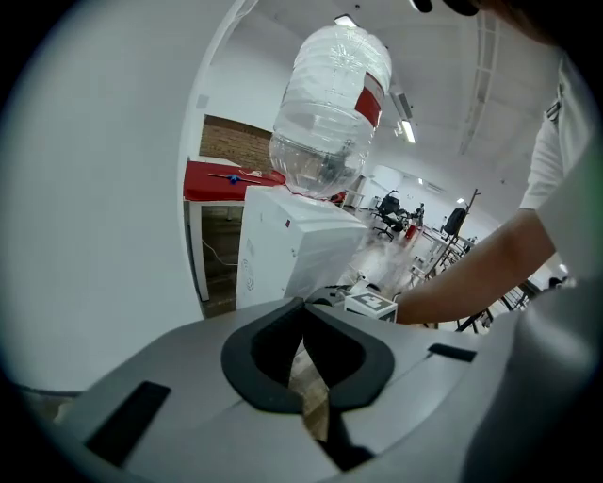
**Question:** Please tell me the depth of the bottle at <330, 112> as seen from the camera. Answer in a sentence.
**Answer:** The bottle at <330, 112> appears at a camera distance of 207 millimeters.

**Question:** From the camera, how far is the white cabinet at <292, 254>? Answer in a sentence.
**Answer:** Relative to the camera, the white cabinet at <292, 254> sits at a depth of 263 millimeters.

**Question:** Tell me the distance from the camera to the spot at <210, 154>. Answer in a sentence.
**Answer:** The distance between the lens and the spot at <210, 154> is 1953 millimeters.

**Question:** Identify whichever of the spot at <225, 152> and the spot at <282, 168> lies farther from the camera. Answer in a sentence.
**Answer:** Seen from the camera, of the spot at <225, 152> and the spot at <282, 168> the further one is the spot at <225, 152>.

**Question:** I'd like the distance from the camera to the spot at <227, 229>. Answer in a sentence.
**Answer:** The z-distance from the camera to the spot at <227, 229> is 1636 millimeters.

**Question:** please estimate depth for the spot at <290, 286>
Answer in a sentence.
**Answer:** The spot at <290, 286> appears at a camera distance of 306 millimeters.

**Question:** If you measured straight from the bottle at <330, 112> to the white cabinet at <292, 254> with a ruler, what would you get? Answer in a sentence.
**Answer:** The estimated distance from the white cabinet at <292, 254> to the bottle at <330, 112> is 273 millimeters.

**Question:** Find the distance between the spot at <282, 168> and the spot at <227, 229>. Answer in a sentence.
**Answer:** The actual distance between the spot at <282, 168> and the spot at <227, 229> is close to 1603 millimeters.

